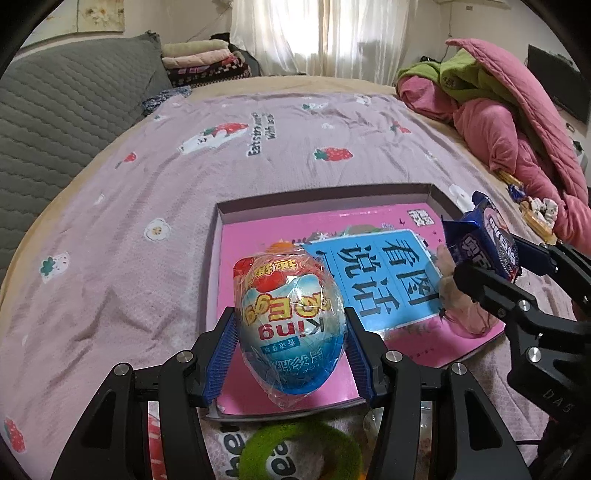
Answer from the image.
Input: How far from the camera would you say the point at x=258, y=204 is? Round it.
Output: It's roughly 27 centimeters from the lens.
Input: The point at x=329, y=220 or the point at x=447, y=316: which one is farther away from the camera?
Output: The point at x=329, y=220 is the more distant one.
Input: Need depth of the point at x=367, y=431 from the camera. Round it.
Output: Around 11 centimeters.
Input: Estimate depth: the point at x=433, y=331. Round it.
Output: Depth: 17 centimeters.
Input: Can you see whether the point at x=140, y=379 or the point at x=123, y=127 is farther from the camera?
Output: My answer is the point at x=123, y=127.
